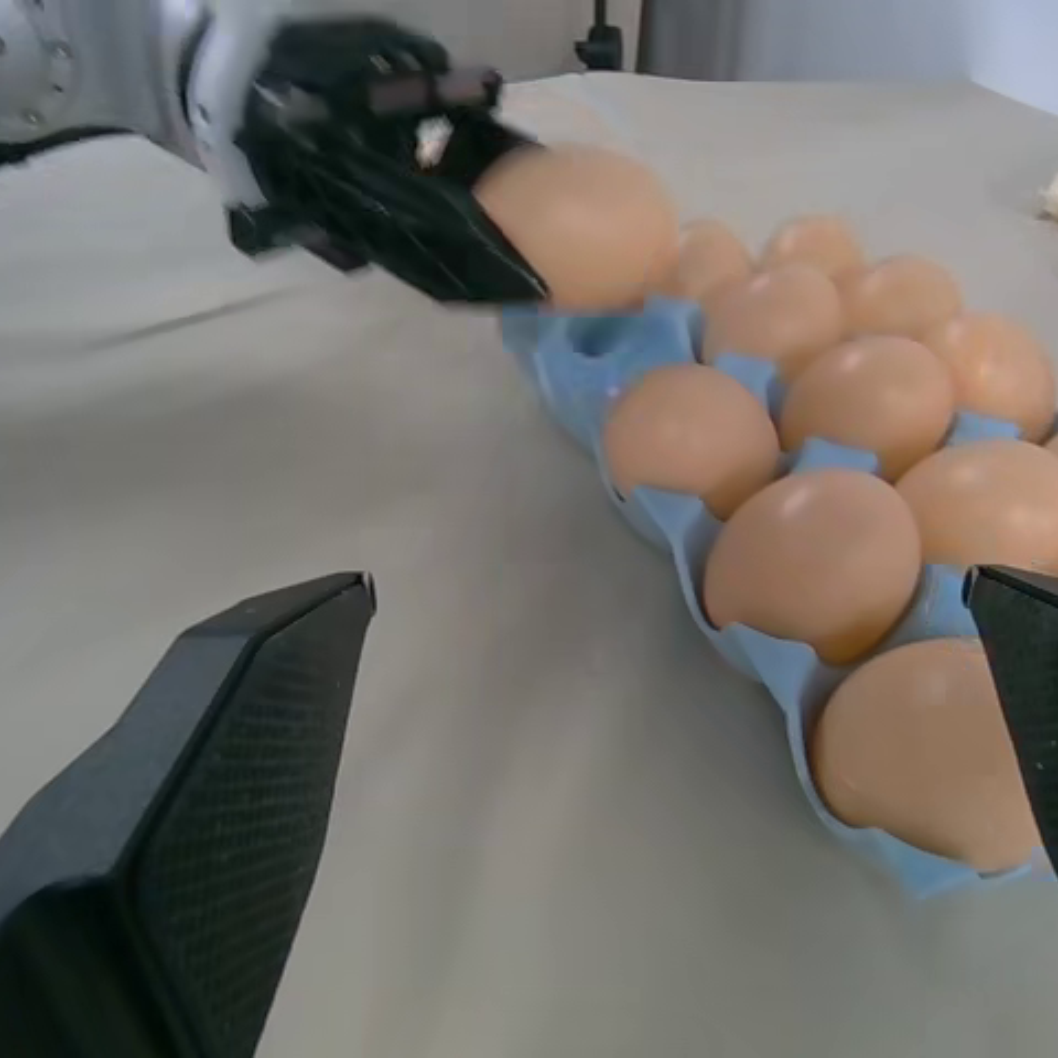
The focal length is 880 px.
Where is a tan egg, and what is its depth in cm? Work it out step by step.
Location: (812, 563)
Endpoints: (724, 529), (913, 589)
Apparent size = √((913 - 724)² + (589 - 529)²) = 198 px
True size ≈ 4.2 cm
Depth = focal length × true size / apparent size = 880 × 4.2 / 198 = 18.7 cm
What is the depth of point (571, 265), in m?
0.23
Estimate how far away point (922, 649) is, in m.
0.17
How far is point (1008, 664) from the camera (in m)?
0.10
